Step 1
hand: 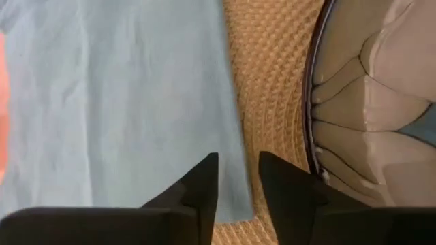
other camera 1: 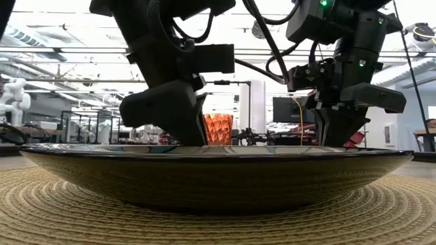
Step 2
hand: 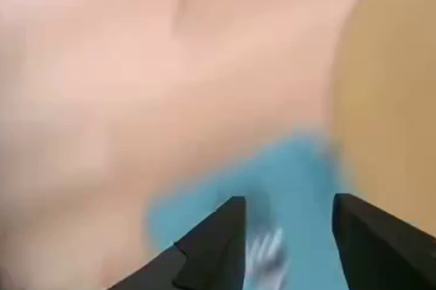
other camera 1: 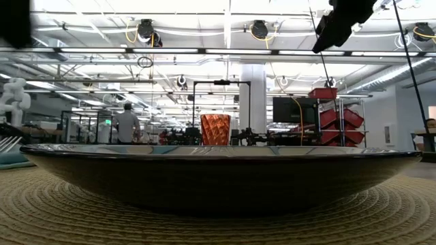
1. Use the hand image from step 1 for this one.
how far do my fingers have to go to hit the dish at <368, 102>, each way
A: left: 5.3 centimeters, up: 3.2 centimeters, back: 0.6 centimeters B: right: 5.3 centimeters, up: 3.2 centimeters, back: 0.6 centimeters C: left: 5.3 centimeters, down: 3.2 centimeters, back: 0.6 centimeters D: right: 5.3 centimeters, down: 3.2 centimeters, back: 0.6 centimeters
B
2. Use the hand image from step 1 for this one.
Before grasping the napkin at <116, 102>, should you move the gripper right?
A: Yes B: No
B
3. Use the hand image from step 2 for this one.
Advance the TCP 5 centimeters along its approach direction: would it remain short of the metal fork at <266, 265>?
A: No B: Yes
B
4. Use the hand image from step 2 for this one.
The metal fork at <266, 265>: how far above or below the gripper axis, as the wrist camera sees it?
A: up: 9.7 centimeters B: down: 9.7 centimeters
B
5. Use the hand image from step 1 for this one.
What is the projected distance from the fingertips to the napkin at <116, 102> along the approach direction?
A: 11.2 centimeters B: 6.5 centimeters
B
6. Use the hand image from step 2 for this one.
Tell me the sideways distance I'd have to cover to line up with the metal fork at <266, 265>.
left: 0.5 centimeters
